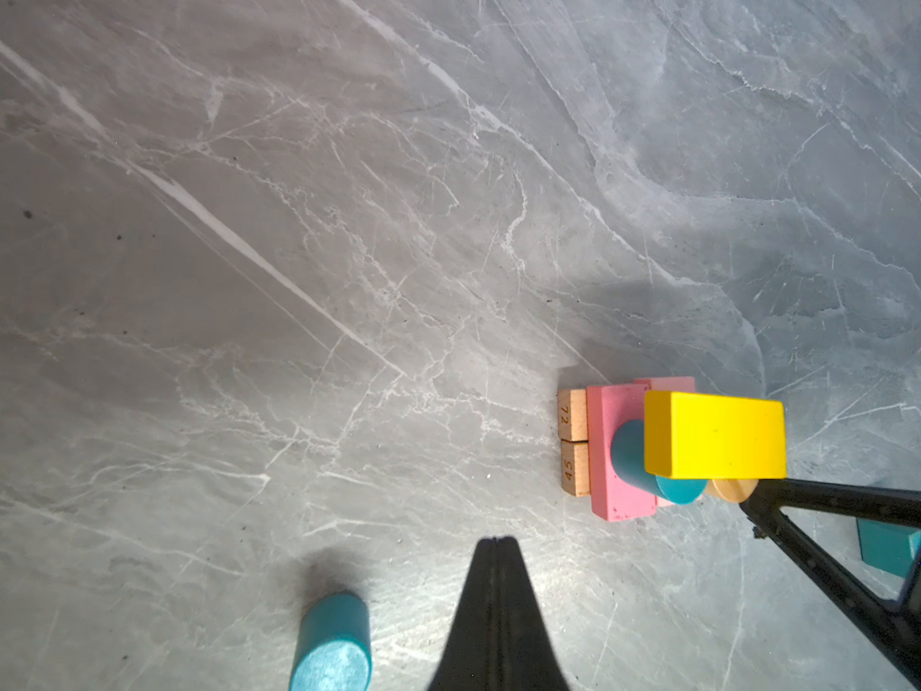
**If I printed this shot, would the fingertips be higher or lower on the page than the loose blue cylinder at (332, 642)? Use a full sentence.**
The fingertips are higher in the shot.

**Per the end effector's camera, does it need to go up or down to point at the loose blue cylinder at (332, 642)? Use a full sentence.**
As shown by the wrist cam, the gripper reaches the loose blue cylinder at (332, 642) in aim by moving down.

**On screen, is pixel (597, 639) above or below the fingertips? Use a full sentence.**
Pixel (597, 639) appears below the fingertips in the picture.

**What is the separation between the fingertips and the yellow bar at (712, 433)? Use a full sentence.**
The distance from the fingertips to the yellow bar at (712, 433) is 10.2 centimeters.

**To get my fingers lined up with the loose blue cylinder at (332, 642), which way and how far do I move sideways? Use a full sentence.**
I need to move sideways to line up with the loose blue cylinder at (332, 642), and the move is 6.0 centimeters left.

